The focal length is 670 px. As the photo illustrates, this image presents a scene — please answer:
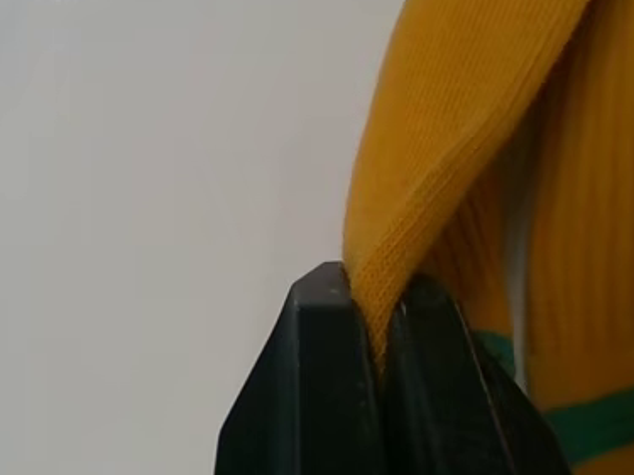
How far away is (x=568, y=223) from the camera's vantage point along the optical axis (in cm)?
10.7

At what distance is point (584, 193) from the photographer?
0.352ft

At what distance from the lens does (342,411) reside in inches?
2.49

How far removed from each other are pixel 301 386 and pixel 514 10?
6.7cm

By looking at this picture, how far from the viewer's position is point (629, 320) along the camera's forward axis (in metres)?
0.100

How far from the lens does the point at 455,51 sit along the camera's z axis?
0.097 metres

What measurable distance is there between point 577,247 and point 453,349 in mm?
46

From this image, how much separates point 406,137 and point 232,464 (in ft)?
0.166

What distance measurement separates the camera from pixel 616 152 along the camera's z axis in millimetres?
107

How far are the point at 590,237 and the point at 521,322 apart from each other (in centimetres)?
1.7

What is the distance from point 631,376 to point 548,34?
0.052 metres

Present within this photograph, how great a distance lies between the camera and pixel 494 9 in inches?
3.89

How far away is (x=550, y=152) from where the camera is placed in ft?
0.364

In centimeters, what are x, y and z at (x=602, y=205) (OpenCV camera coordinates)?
(4.5, -0.5, 10.6)

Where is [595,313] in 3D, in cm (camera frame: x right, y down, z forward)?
(4.2, 1.2, 10.2)

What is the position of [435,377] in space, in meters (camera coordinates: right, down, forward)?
(0.012, 0.014, 0.067)

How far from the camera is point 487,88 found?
0.312ft
